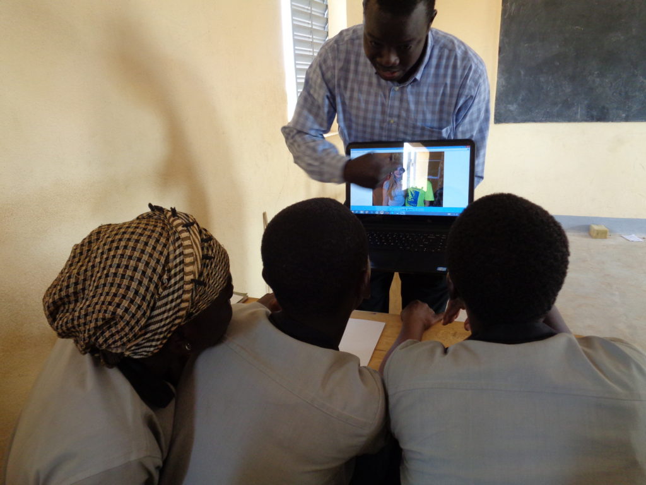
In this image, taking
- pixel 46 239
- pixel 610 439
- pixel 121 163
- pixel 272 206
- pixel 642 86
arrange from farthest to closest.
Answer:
pixel 642 86, pixel 272 206, pixel 121 163, pixel 46 239, pixel 610 439

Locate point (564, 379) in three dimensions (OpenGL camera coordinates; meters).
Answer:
(0.34, -0.19, -0.60)

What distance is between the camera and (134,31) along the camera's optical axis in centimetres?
131

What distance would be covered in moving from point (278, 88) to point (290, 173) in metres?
0.49

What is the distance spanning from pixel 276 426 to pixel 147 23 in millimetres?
1307

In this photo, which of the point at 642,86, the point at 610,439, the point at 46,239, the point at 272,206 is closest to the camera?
the point at 610,439

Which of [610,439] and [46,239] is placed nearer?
[610,439]

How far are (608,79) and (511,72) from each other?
71 cm

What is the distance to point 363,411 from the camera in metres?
0.66

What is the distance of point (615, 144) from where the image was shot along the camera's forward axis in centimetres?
352

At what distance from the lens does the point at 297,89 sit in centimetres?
255

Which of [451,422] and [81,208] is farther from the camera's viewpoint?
[81,208]

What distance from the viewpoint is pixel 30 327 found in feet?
3.49

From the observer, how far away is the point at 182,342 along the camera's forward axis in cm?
71

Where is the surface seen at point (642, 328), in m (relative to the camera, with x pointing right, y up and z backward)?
(1.70, -0.45, -2.27)

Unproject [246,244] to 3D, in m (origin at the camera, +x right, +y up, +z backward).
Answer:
(-0.37, -0.01, -2.08)

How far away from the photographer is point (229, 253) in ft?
6.37

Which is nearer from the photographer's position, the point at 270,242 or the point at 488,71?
the point at 270,242

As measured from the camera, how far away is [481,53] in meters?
3.57

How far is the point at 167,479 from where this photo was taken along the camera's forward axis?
2.17 feet

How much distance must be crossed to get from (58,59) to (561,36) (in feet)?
11.7

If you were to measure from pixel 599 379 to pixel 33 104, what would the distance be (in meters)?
1.29

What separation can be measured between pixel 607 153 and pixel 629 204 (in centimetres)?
49
